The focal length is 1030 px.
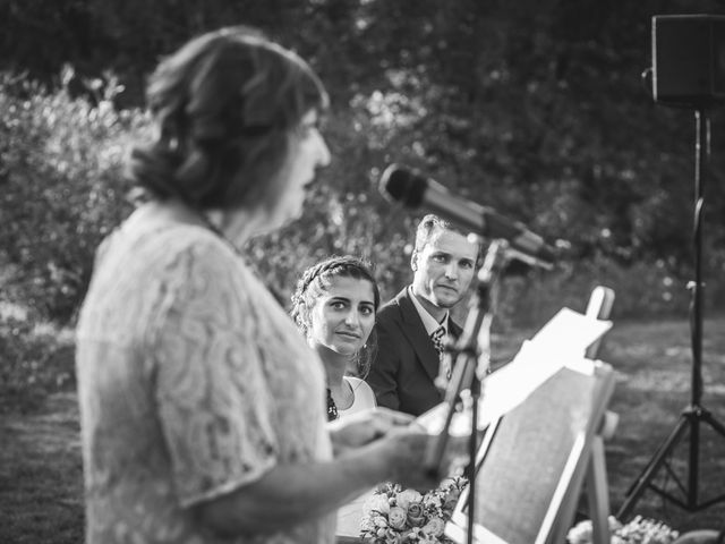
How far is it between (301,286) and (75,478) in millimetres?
2637

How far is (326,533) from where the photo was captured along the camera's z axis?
5.58 feet

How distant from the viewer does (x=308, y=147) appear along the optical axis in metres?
1.63

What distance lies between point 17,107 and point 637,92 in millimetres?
8838

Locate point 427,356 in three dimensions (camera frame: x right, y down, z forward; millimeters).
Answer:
(243, 314, 3848)

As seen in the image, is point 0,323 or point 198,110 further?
point 0,323

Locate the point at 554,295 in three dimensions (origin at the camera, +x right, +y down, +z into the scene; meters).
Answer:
(2.40, 0.29, 12.89)

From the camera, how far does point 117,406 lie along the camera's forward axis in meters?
1.48

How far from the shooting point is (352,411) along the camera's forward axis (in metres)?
3.46

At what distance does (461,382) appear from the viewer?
1.76 m

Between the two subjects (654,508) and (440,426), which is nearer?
(440,426)

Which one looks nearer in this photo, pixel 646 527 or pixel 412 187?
pixel 412 187

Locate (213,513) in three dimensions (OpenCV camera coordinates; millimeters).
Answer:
(-211, 342, 1462)

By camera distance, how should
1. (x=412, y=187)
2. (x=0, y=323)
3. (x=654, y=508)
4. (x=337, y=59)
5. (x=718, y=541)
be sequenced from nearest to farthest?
1. (x=412, y=187)
2. (x=718, y=541)
3. (x=654, y=508)
4. (x=0, y=323)
5. (x=337, y=59)

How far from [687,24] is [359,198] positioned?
16.8 feet

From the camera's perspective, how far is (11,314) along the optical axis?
803 centimetres

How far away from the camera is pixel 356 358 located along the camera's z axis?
3.77m

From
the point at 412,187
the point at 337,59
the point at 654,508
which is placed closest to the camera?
the point at 412,187

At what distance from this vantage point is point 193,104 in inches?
60.3

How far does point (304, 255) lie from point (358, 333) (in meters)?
5.31

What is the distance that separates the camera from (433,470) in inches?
64.6

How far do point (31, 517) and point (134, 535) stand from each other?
3.82 meters

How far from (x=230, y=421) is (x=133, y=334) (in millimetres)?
183
